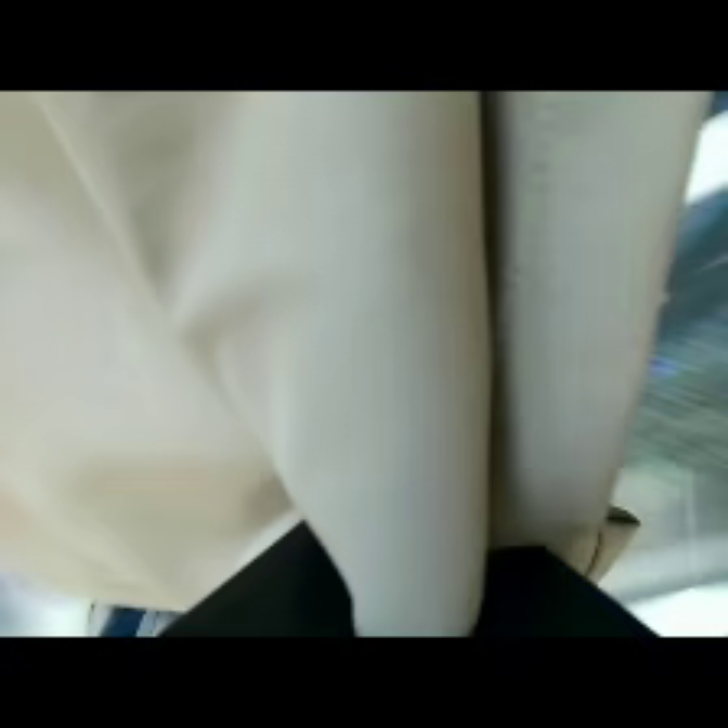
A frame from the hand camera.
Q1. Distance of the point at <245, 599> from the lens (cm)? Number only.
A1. 10.7

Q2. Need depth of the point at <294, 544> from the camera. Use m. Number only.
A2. 0.128

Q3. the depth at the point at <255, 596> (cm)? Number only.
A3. 10.8

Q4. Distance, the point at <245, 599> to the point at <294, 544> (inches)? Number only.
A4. 0.9

